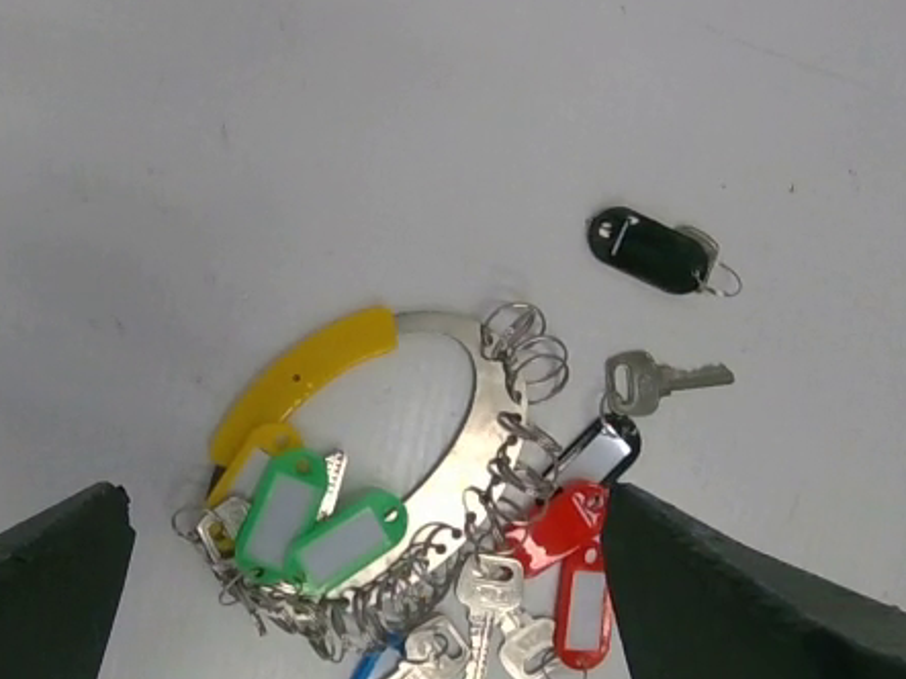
(1) Keeping the red-tagged key @ 567,524 where it is, which way must the green tag @ 346,542 be moved to reach it, right or left?
A) left
B) right
Solution: B
(2) To get the bare silver key @ 641,381 over to the green tag @ 346,542, would it have to go right or left in the image?
A) left
B) right
Solution: A
(3) Is a gripper opening of 10 millimetres too small to fit around the green tag @ 346,542?
A) No
B) Yes
Solution: B
(4) To get the bare silver key @ 641,381 onto the red-tagged key @ 567,524, is the required image direction down or up?
A) up
B) down
Solution: B
(5) In the image, is the bare silver key @ 641,381 up or down from the green tag @ 346,542?
A) up
B) down
Solution: A
